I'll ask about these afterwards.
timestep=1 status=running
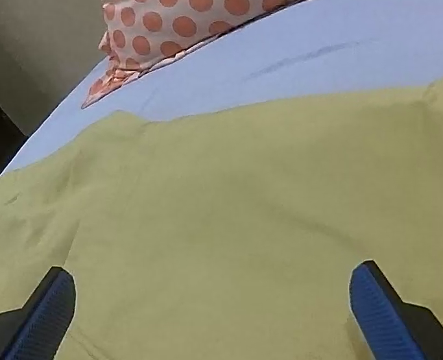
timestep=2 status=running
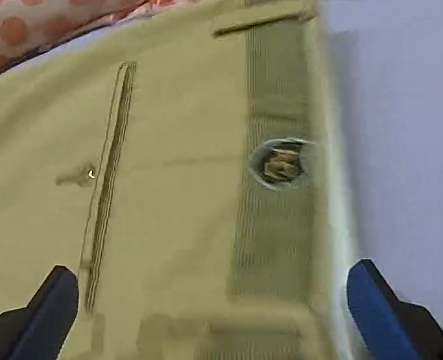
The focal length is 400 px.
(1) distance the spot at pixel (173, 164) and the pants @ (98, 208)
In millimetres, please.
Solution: 41 mm
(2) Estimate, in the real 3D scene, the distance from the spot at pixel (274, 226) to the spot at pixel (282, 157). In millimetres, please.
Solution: 30 mm
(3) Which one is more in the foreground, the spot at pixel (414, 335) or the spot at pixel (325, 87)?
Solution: the spot at pixel (414, 335)
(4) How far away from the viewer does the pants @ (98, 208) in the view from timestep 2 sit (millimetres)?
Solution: 178 mm
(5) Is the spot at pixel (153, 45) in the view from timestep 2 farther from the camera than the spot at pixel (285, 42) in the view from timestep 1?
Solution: no
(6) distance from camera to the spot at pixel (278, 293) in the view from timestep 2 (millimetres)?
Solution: 136 mm
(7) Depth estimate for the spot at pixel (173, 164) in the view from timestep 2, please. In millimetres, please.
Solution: 178 mm
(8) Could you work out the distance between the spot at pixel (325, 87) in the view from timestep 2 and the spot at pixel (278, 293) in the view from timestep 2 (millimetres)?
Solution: 90 mm
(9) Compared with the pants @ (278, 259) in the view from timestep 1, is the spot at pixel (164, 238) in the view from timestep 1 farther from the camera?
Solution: yes
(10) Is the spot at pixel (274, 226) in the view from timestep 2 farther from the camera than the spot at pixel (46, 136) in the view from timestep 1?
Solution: no
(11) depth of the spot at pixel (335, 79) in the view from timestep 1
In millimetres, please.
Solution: 259 mm
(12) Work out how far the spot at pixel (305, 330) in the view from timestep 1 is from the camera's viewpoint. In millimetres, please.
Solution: 145 mm
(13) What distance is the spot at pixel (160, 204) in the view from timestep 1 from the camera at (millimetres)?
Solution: 254 mm
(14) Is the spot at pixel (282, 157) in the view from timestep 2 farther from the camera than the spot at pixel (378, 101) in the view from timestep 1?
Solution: no
